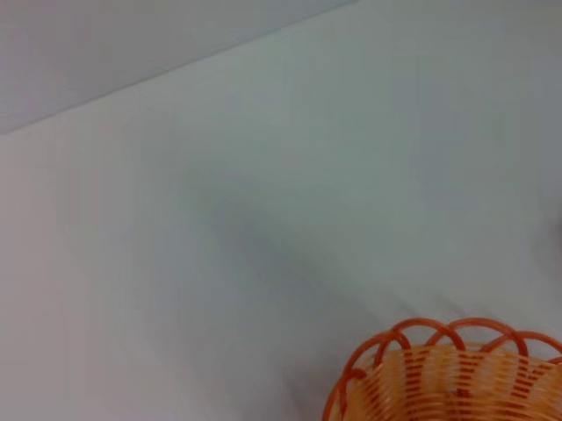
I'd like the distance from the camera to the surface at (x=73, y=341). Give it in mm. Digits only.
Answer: 262
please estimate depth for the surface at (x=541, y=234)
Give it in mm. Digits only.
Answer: 356
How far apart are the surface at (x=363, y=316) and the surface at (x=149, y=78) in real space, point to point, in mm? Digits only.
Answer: 226
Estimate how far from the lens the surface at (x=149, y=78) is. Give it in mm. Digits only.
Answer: 386
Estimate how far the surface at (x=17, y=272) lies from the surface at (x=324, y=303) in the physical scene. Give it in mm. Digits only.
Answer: 163
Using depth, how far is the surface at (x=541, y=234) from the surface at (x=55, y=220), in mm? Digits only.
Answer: 303
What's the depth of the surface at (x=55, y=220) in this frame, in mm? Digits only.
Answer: 301
